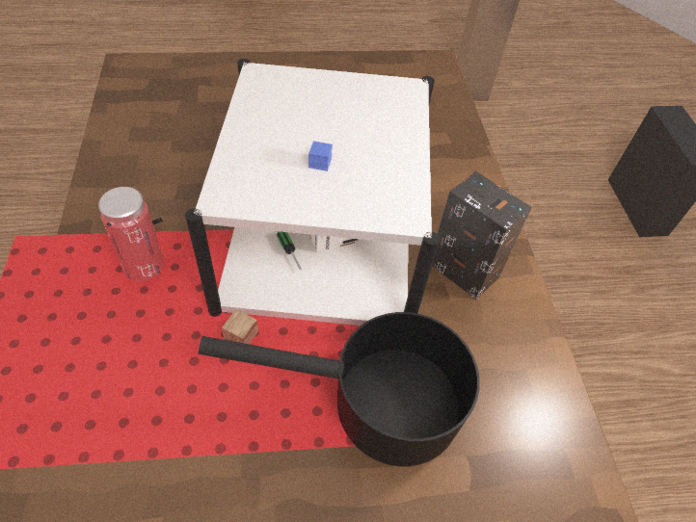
1. camera-to-spot at pixel x=110, y=0 minus camera-to-jar at x=131, y=233? Answer in a sentence.
In this image, the spot at pixel x=110, y=0 is behind the jar at x=131, y=233 by roughly 177cm.
2. Where along the depth axis is the pot at x=388, y=383, counting from the camera? Answer in a sentence.
By my estimate, the pot at x=388, y=383 is 77cm from the camera.
3. Which object, the spot at pixel x=613, y=122 or the spot at pixel x=217, y=304, has more distance to the camera? Answer in a sentence.
Checking the spot at pixel x=613, y=122 against the spot at pixel x=217, y=304, the farther from the camera turns out to be the spot at pixel x=613, y=122.
4. Depth to the box at x=478, y=233, please. Answer in a sentence.
The box at x=478, y=233 appears at a camera distance of 78cm.
